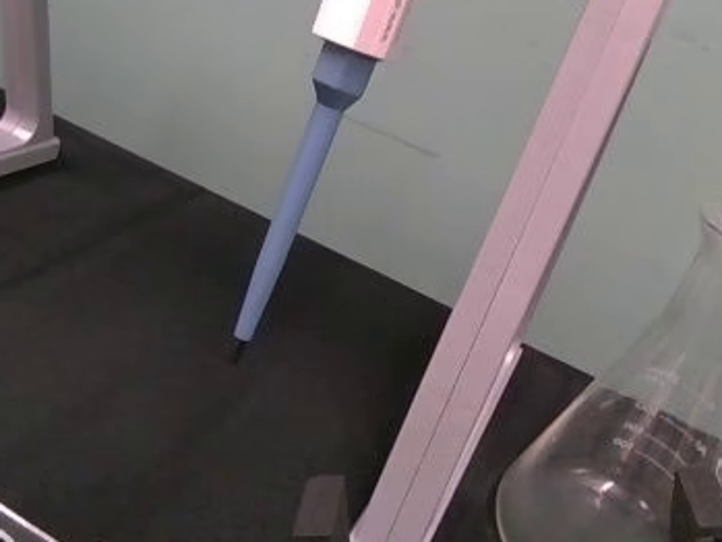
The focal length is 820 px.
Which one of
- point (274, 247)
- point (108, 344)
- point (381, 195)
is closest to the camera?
point (274, 247)

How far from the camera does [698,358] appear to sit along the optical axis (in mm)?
254

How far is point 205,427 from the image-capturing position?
333mm

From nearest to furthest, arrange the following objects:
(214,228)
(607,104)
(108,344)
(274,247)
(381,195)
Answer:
(607,104)
(274,247)
(108,344)
(214,228)
(381,195)

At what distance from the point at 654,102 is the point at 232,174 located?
0.410 m

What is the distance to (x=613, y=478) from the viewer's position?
0.269 meters

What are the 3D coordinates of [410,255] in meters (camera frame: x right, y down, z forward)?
(0.047, -0.015, 0.757)

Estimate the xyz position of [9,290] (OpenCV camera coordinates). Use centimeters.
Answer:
(-14.9, 0.8, 37.0)

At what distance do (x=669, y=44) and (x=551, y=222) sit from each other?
409 mm

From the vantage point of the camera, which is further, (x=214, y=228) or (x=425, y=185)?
(x=425, y=185)

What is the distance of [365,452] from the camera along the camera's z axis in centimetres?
34.3

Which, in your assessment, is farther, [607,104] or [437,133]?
[437,133]

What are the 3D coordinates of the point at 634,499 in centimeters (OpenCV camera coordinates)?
(9.0, 7.6, 26.5)

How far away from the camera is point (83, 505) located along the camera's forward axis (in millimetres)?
289

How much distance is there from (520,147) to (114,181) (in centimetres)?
34.0

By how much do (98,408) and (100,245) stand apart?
0.113 metres

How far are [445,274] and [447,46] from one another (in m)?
0.207

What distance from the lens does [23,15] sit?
1.348ft

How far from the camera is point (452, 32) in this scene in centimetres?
65.9

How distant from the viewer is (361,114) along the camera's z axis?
726 millimetres

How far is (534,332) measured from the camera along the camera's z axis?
2.365ft

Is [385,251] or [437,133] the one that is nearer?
[437,133]

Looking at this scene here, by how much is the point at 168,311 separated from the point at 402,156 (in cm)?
37.7
